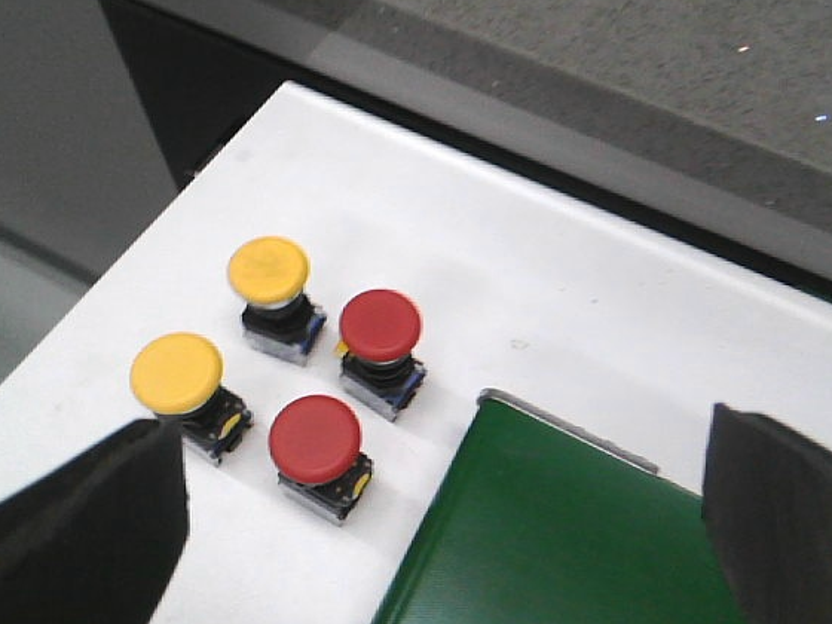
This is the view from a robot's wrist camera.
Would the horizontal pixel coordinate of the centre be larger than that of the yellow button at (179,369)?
yes
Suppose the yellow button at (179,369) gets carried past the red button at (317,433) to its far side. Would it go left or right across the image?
right
